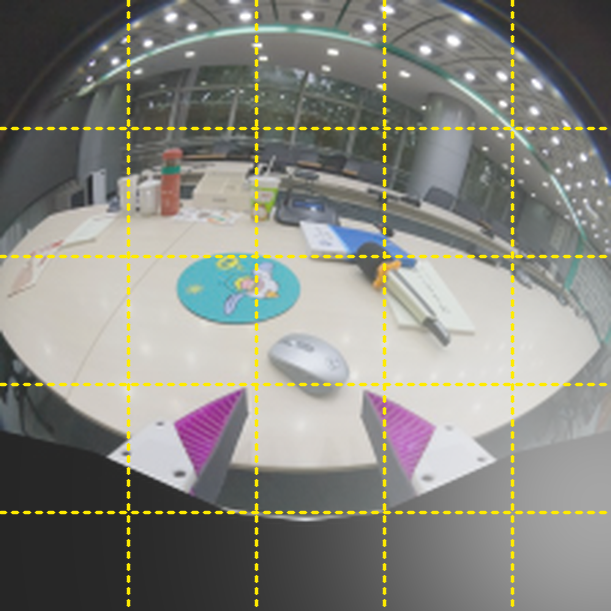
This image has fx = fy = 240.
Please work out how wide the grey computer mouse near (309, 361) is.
6.1 centimetres.
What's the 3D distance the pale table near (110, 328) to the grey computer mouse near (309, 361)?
29.5 centimetres.
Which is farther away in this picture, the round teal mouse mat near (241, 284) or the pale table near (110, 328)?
The round teal mouse mat.
